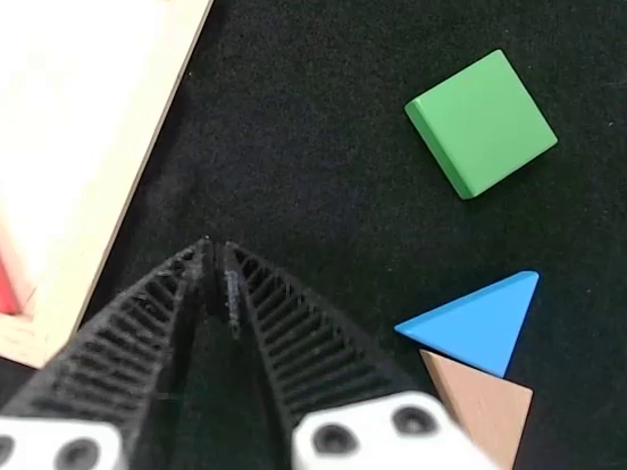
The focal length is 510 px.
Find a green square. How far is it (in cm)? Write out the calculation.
Location: (479, 120)
Opposite edges: (451, 77), (511, 172)
Size in pixels = sqrt((511 - 451)^2 + (172 - 77)^2) = 112 px
Physical size ≈ 3.5 cm
Distance from the camera = focal length * physical size / size in pixels = 510 * 3.5 / 112 = 15.9 cm
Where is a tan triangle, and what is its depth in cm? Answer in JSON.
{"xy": [488, 406], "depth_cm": 15.1}
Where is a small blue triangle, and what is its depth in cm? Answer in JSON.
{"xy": [474, 328], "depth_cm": 15.4}
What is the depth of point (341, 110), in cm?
16.5
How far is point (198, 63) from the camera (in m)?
0.159
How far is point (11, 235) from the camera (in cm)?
14.2
